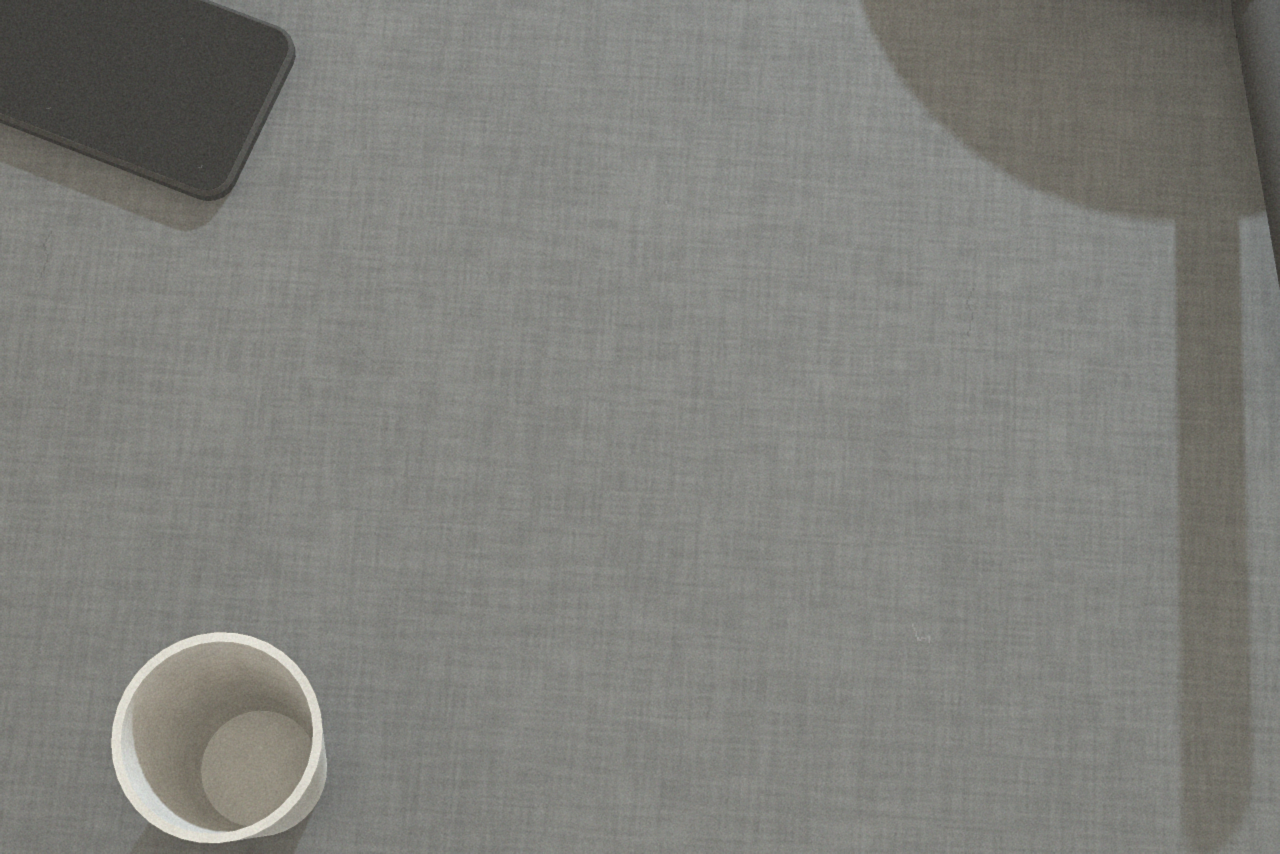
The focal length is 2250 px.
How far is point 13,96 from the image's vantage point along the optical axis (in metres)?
0.88

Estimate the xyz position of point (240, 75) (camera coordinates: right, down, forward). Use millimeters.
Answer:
(-156, -137, 879)

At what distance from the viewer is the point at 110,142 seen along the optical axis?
0.87 meters

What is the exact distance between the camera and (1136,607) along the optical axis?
0.83 metres

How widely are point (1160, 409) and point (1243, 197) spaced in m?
0.09

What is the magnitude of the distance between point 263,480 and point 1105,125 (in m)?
0.35

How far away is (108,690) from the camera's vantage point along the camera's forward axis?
82.2 cm

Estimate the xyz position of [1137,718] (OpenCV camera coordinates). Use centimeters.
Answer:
(18.1, 10.6, 82.0)

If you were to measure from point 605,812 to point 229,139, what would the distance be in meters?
0.30

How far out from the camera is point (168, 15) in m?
0.89

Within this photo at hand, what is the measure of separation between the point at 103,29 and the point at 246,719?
0.915 feet

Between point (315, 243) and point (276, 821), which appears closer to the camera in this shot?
point (276, 821)

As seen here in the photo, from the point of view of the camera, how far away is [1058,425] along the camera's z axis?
850mm

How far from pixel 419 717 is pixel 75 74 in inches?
11.28

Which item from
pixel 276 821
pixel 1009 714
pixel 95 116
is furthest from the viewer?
pixel 95 116

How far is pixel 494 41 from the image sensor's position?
35.11 inches

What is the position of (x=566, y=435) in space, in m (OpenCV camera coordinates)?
(-0.028, 0.003, 0.849)

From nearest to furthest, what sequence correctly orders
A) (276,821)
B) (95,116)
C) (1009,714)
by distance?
1. (276,821)
2. (1009,714)
3. (95,116)

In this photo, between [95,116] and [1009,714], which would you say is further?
[95,116]

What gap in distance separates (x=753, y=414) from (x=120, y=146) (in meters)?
0.27

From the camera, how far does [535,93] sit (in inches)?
34.87

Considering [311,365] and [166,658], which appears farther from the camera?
[311,365]

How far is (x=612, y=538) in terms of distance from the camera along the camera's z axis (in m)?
0.84
